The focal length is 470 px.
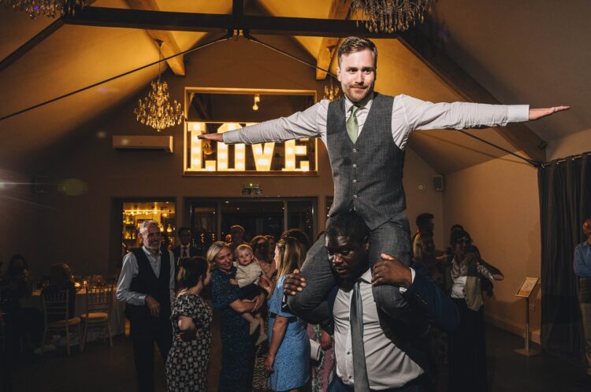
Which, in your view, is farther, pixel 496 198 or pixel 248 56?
pixel 248 56

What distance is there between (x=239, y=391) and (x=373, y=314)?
2.03m

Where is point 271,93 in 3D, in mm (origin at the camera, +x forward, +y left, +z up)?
(10617, 542, 2318)

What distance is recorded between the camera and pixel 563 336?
5703 millimetres

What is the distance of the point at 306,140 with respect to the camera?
1069 cm

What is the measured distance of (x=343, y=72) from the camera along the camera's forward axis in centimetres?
170

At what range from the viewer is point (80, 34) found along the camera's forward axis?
6.53 meters

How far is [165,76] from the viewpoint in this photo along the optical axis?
10.2 m

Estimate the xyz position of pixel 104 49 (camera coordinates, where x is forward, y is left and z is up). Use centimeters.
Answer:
(732, 297, 228)

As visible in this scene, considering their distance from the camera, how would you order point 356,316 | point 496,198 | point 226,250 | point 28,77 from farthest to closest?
point 496,198 → point 28,77 → point 226,250 → point 356,316

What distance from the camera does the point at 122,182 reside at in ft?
33.2

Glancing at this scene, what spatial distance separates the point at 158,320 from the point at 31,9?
2.60m

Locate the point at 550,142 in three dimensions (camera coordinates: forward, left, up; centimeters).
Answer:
(639, -346, 72)

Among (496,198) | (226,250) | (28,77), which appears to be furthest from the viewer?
(496,198)

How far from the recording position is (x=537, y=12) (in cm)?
464

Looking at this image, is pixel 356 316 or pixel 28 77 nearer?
pixel 356 316

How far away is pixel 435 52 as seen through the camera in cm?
634

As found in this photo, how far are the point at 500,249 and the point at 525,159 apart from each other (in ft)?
6.83

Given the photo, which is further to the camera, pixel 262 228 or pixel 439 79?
pixel 262 228

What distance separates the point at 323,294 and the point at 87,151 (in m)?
9.65

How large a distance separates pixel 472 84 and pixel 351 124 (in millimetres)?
5326

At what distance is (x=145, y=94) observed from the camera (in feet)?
33.8

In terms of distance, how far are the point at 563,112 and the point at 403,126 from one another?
15.6 ft
